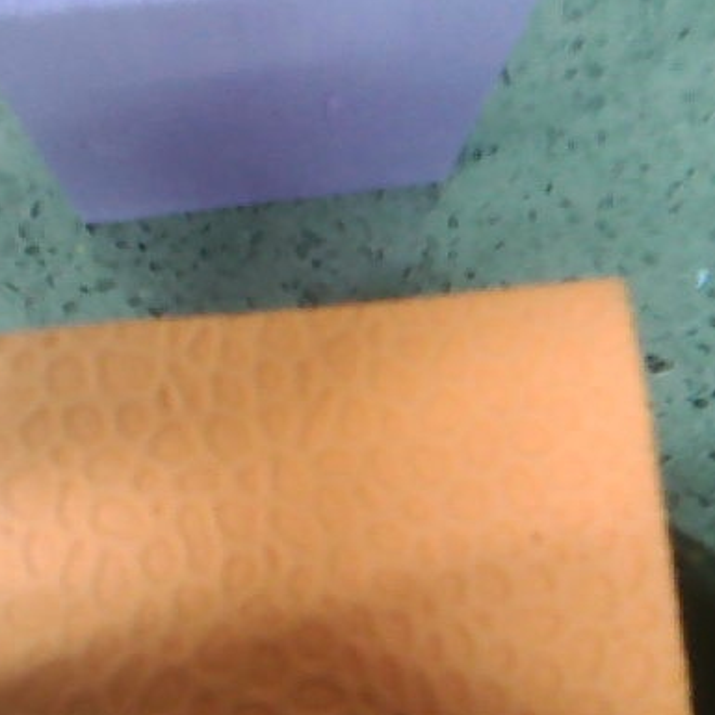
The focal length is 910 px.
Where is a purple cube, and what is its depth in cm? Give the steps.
Pixel: (175, 84)
Opposite edges: (0, 88), (489, 88)
Apparent span = 489 − 0 = 489 px
True span ≈ 6.0 cm
Depth = focal length × true span / apparent span = 910 × 6.0 / 489 = 11.2 cm
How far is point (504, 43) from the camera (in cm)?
10.7
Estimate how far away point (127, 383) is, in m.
0.08
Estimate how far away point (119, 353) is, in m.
0.08
